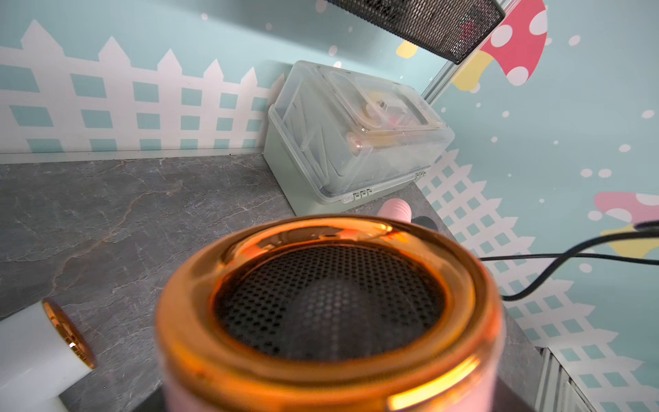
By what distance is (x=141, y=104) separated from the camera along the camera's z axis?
355 mm

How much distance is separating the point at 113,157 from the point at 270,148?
0.810 ft

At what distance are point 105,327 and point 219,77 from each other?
13.96 inches

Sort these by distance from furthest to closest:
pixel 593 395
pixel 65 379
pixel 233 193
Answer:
pixel 593 395 > pixel 233 193 > pixel 65 379

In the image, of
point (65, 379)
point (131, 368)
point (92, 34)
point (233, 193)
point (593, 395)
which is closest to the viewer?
point (65, 379)

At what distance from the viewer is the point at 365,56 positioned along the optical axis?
51.3 cm

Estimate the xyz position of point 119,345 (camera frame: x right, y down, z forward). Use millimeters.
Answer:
(-231, 148, 249)

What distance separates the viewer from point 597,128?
507 mm

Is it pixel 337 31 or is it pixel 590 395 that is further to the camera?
pixel 590 395

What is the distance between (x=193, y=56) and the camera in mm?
344

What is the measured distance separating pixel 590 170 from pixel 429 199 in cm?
38.8

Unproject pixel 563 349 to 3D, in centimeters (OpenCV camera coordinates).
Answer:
(60.8, 37.0, 60.7)

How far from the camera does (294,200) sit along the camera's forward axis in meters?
0.446

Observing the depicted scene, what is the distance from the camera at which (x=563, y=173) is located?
1.831 feet

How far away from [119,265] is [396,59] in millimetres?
651

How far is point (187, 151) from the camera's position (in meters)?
0.442

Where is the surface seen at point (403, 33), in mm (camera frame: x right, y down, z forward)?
(88, -195, 288)

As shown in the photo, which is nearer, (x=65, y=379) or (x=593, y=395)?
(x=65, y=379)

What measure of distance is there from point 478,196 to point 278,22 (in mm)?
678

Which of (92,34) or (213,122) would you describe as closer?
(92,34)

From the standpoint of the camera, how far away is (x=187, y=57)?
34.0 centimetres

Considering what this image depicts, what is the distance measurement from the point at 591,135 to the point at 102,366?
35.93 inches

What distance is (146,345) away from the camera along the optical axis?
259mm
